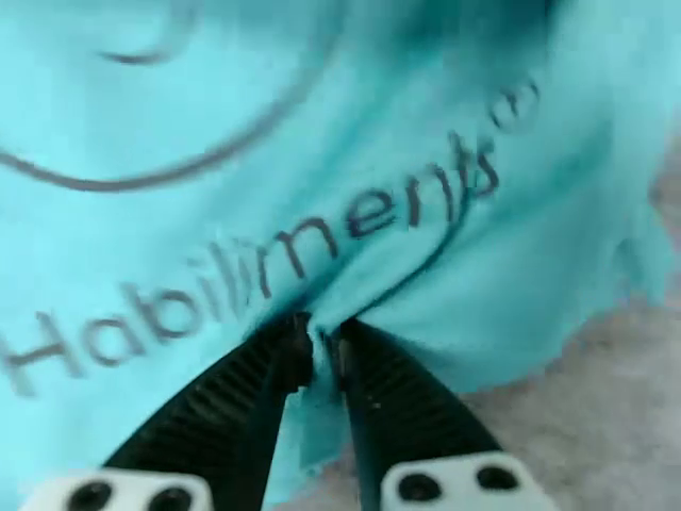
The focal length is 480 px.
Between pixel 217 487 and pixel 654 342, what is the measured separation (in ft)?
0.394

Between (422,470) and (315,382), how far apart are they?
0.055 metres

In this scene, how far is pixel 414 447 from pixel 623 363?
83 millimetres

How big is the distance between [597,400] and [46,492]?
0.436 ft

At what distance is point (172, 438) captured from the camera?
8.7cm

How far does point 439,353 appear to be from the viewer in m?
0.127

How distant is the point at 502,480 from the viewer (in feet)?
0.251

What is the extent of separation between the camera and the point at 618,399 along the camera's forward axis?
5.33 inches

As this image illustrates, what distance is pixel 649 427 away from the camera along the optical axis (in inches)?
5.45

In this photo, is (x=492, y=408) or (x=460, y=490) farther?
(x=492, y=408)

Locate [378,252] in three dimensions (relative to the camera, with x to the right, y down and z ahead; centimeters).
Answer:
(1.3, 0.1, 12.2)

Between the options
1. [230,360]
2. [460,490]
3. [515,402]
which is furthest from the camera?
[515,402]

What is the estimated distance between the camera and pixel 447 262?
0.123 m

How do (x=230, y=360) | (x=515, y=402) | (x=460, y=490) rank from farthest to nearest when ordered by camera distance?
(x=515, y=402) → (x=230, y=360) → (x=460, y=490)

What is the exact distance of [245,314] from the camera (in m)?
0.129

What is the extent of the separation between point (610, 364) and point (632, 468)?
36 mm

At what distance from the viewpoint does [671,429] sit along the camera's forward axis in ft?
0.456

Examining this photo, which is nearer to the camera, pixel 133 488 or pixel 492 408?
pixel 133 488

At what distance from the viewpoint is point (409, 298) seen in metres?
0.125

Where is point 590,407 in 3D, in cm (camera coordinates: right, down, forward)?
(7.3, 4.4, 13.5)

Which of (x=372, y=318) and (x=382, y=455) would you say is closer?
(x=382, y=455)

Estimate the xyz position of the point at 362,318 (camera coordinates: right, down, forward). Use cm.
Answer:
(0.9, 1.8, 12.7)

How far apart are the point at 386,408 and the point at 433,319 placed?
3.9cm
